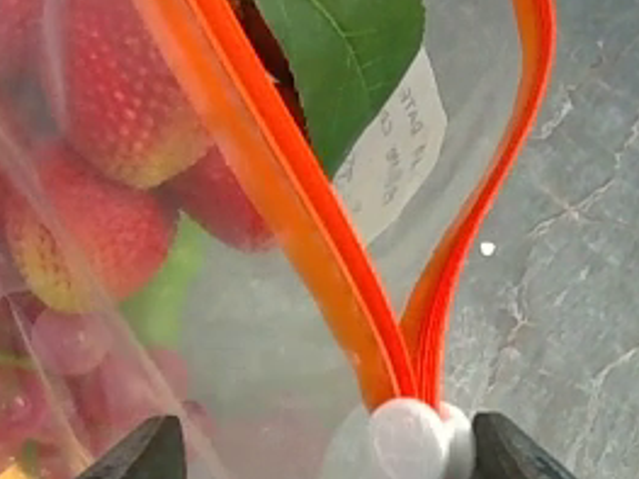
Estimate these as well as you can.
Depth-wise, of point (x=482, y=317) and point (x=392, y=6), the nearer is point (x=392, y=6).
Comparing how far point (x=477, y=351) and point (x=603, y=3) are from the camera, the nearer is point (x=477, y=351).
The camera is separated from point (x=572, y=62) by 494 millimetres.
